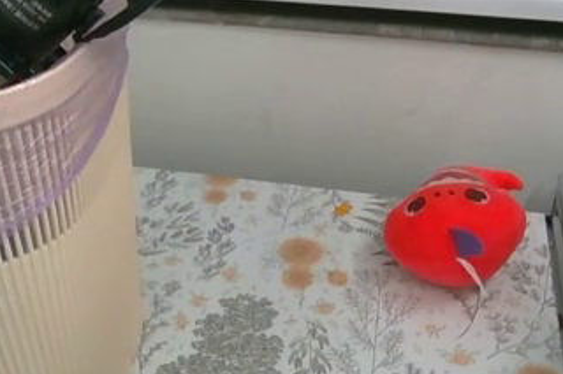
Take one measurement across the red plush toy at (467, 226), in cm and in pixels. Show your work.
True span ≈ 12.8 cm
Endpoints: (386, 222), (524, 230)
Span in pixels = √((524 - 386)² + (230 - 222)²) = 138 px
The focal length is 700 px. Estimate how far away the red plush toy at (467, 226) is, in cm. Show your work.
Depth = focal length × true span / span in pixels = 700 × 12.8 / 138 = 64.9 cm
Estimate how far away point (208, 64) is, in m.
0.906
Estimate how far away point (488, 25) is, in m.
0.814
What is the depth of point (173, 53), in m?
0.905
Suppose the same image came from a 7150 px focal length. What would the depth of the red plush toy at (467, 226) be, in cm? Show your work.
Depth = focal length × true span / span in pixels = 7150 × 12.8 / 138 = 663.2 cm
